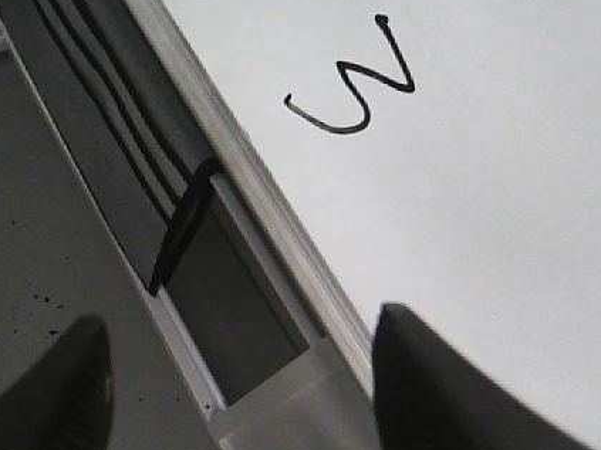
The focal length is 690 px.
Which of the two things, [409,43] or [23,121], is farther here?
[23,121]

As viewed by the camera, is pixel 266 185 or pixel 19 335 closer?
pixel 266 185

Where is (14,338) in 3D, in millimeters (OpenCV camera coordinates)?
(-452, 180, 1092)

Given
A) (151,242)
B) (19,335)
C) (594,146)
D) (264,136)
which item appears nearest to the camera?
(594,146)

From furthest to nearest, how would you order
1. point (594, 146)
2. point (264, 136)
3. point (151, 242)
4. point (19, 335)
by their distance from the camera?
point (19, 335) > point (151, 242) > point (264, 136) > point (594, 146)

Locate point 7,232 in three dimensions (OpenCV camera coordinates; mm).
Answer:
(-496, 13, 1154)

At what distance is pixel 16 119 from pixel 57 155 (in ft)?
0.342

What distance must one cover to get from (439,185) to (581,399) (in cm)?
10.2

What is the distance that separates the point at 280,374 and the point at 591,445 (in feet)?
0.855

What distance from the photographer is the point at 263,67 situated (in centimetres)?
35.5

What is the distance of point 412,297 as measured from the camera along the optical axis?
12.96 inches

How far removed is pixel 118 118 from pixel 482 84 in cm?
35.8

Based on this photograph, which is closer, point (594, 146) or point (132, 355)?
point (594, 146)

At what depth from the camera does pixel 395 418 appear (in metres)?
0.107

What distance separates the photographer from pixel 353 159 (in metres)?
0.336

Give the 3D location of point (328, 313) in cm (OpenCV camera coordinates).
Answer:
(1.4, 4.3, 34.9)

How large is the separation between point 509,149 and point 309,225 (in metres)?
0.105

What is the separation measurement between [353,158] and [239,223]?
0.166m

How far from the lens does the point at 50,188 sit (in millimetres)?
1207

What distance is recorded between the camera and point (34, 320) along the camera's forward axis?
1.112 meters

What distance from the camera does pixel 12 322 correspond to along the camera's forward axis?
3.610 feet

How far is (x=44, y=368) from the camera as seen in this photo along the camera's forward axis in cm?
9.2

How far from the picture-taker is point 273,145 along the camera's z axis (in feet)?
1.175
